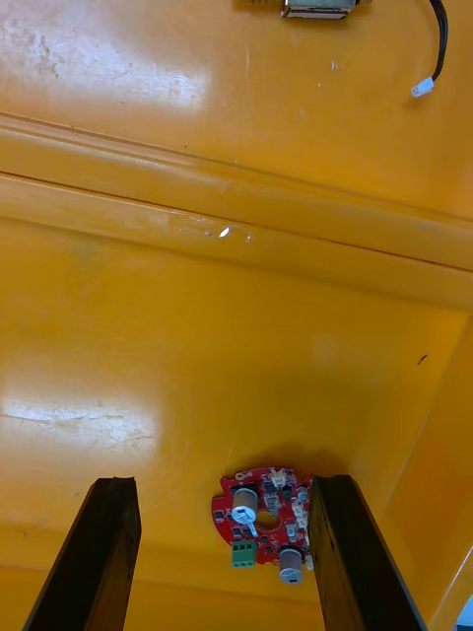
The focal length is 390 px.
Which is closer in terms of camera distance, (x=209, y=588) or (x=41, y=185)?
(x=41, y=185)

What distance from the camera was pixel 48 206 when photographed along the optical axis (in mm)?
140

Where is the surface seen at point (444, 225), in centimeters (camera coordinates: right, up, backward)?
(8.2, 3.0, -14.5)

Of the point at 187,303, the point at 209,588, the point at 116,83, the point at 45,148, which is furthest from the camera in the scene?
the point at 209,588

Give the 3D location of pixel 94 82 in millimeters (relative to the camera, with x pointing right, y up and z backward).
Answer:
(-64, 107, -183)

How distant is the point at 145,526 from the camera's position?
0.910 feet

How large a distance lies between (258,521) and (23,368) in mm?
187

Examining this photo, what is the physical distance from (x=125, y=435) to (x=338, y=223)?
189 mm

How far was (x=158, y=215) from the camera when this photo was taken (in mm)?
141

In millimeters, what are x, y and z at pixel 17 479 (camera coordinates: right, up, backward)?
(-143, -118, -261)

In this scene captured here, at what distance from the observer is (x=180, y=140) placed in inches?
7.58

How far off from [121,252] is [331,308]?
0.121m

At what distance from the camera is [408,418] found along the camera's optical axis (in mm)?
249

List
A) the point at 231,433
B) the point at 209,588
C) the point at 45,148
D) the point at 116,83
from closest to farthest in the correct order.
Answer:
1. the point at 45,148
2. the point at 116,83
3. the point at 231,433
4. the point at 209,588

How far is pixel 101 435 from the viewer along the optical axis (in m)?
0.249

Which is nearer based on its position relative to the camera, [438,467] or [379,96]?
[379,96]

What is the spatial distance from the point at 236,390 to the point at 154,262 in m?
0.093

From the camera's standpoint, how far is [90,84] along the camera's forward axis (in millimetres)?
183

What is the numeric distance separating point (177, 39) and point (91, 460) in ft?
0.817

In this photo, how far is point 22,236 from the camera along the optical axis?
0.675 ft

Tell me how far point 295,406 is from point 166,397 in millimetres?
81

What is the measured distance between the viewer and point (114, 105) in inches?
7.35

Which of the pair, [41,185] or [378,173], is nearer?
[41,185]
